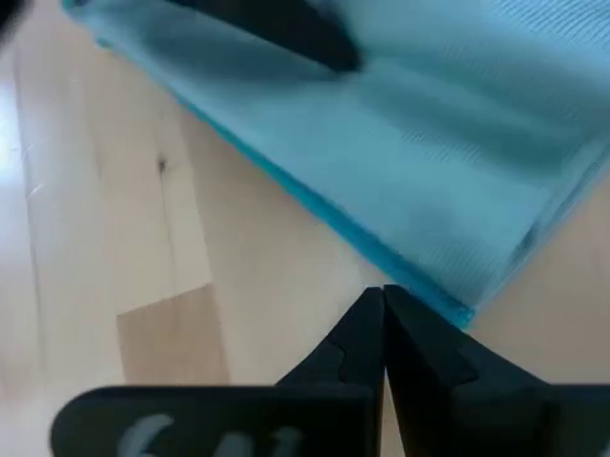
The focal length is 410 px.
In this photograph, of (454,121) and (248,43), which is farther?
(248,43)

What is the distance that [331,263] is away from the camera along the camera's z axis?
0.125 m

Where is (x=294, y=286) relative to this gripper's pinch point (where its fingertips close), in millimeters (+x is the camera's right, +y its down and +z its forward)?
(-23, -2, 22)

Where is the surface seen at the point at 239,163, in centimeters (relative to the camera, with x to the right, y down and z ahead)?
(-2.2, -2.2, 14.4)

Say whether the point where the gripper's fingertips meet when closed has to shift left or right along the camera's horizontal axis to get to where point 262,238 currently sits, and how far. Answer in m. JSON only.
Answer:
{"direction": "left", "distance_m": 0.034}

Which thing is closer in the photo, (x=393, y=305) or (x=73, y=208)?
(x=393, y=305)

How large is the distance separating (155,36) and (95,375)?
4.94 inches

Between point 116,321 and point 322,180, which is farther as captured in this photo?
point 116,321

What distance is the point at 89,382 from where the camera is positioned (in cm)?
16.4

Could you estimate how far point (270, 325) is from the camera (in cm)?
13.2

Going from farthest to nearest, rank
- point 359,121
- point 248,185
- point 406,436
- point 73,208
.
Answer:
point 73,208, point 248,185, point 359,121, point 406,436

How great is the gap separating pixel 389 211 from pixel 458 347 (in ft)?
0.154

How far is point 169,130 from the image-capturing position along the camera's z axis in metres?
0.160

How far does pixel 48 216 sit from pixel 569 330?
19.9 centimetres

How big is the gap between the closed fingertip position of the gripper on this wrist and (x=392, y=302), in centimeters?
1.7

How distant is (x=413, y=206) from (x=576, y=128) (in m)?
0.041

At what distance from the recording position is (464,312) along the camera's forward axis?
0.330ft

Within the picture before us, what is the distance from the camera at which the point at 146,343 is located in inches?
6.04

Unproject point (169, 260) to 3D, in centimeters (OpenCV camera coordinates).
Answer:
(-4.8, 1.2, 15.3)

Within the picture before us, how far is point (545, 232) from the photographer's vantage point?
96mm

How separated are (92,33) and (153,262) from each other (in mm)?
108

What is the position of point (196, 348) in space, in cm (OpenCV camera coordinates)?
(-3.7, 4.1, 14.4)

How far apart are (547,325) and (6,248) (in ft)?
0.715

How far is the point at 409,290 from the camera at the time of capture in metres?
0.106

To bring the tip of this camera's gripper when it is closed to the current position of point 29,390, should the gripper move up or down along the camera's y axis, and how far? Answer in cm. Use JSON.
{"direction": "down", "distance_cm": 4.7}

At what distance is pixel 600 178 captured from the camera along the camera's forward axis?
3.73 inches

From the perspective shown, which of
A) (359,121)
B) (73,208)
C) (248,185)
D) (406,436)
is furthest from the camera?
(73,208)
